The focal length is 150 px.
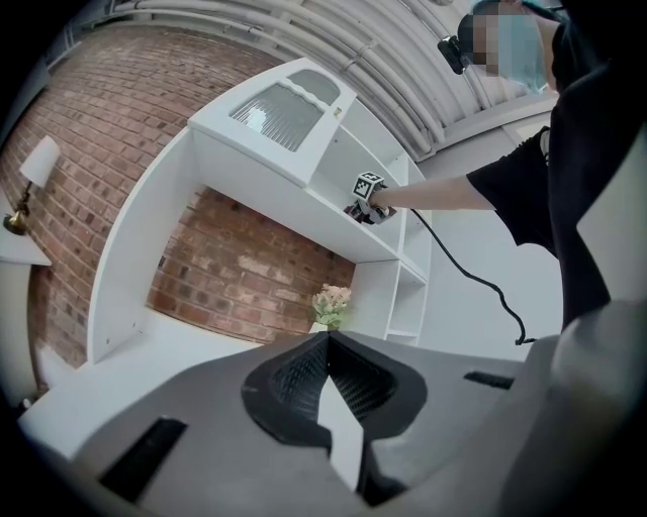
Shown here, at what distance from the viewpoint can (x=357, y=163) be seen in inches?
21.83

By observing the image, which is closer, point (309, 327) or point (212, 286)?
point (212, 286)

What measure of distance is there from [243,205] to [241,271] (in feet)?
0.82

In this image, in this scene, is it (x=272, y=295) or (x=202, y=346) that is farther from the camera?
(x=272, y=295)

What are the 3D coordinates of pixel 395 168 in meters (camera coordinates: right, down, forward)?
(0.384, -0.482, 0.721)

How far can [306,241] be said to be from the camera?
671 millimetres

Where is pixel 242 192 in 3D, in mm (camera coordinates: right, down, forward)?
(-250, -194, 408)

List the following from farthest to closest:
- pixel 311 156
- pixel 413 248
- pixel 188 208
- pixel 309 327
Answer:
pixel 413 248
pixel 309 327
pixel 188 208
pixel 311 156

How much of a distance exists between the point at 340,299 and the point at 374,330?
6.52 inches

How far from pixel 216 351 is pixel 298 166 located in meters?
0.58

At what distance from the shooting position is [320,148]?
0.35m

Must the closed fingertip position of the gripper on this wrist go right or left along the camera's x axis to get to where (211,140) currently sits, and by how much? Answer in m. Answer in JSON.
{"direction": "left", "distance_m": 0.248}

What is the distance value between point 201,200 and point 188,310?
39.1 centimetres

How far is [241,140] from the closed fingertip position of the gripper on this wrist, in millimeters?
363

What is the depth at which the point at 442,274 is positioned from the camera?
0.92 m

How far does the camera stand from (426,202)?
1.099 feet

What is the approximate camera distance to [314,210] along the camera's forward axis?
1.325 feet

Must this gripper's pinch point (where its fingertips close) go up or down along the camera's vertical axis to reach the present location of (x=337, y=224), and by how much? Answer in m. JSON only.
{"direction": "up", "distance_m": 0.147}

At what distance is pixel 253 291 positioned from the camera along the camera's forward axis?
0.53 metres

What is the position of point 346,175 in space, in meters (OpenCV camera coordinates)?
(0.094, -0.364, 0.631)

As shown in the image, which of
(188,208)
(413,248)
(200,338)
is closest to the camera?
(200,338)

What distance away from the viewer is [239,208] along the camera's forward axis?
524mm

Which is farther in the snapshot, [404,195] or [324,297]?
[324,297]

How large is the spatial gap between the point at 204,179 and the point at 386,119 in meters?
1.43

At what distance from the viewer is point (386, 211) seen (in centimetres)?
46.0

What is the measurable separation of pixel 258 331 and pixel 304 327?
0.653 ft

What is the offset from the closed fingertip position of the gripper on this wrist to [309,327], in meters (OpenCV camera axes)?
(-0.076, 0.266, 0.535)
